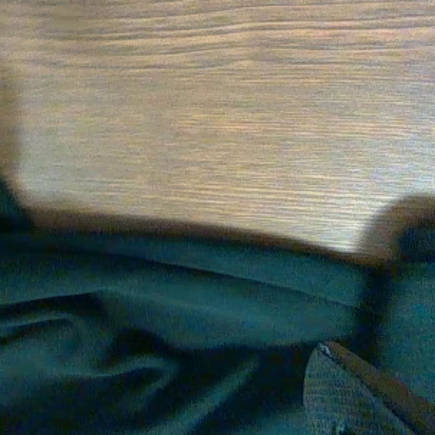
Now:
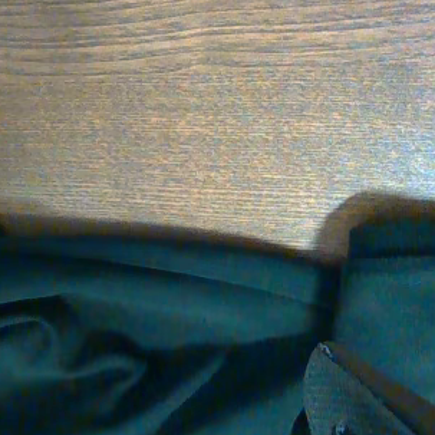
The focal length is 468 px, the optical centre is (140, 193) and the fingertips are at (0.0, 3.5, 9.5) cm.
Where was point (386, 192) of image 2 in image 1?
out of view
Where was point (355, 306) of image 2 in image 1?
[400, 311]
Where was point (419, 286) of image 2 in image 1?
out of view
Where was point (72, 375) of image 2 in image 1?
[101, 374]
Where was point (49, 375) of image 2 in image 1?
[77, 374]
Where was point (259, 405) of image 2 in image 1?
[291, 410]
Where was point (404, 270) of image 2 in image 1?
out of view
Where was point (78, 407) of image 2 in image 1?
[106, 406]
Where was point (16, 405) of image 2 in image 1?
[40, 404]
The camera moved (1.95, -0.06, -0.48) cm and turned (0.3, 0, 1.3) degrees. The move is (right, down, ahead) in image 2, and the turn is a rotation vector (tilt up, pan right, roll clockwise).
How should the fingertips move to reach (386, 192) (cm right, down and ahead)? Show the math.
Same point in image 1: out of view, so can't triangulate
Estimated depth ≈ 21.1 cm
Right of the camera = (x - centre x) × depth / focal length = (386 - 140) × 21.1 / 468 = 11.1 cm
Down from the camera = (y - centre y) × depth / focal length = (192 - 193) × 21.1 / 468 = 0.0 cm
From the fingertips = (right, down, depth) - fingertips = (11.1, 0.0, 21.1) - (0.0, 3.5, 9.5) = (11.1, -3.5, 11.6) cm
Between the fingers? no
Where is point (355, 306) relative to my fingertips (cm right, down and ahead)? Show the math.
Same point in image 1: (400, 311)
Lens distortion: small
With the camera's turn undone = (400, 311) rotated by (-0.3, 0, -1.3) degrees = (403, 308)
Shift in x = 403 - 355 = 48 px
Pixels from centre = 403 - 140 = 263 px
Depth = (focal length × move right - pixels from centre × move ahead) / shift = (468 × 1.95 - 263 × (-0.48)) / 48 = (912.6 - (-126.24)) / 48 = 1038.84 / 48 = 21.6 cm
Right of the camera = (x - centre x) × depth / focal length = (355 - 140) × 21.6 / 468 = 9.9 cm
Down from the camera = (y - centre y) × depth / focal length = (306 - 193) × 21.6 / 468 = 5.2 cm
From the fingertips = (right, down, depth) - fingertips = (9.9, 5.2, 21.6) - (0.0, 3.5, 9.5) = (9.9, 1.7, 12.1) cm
Between the fingers? no
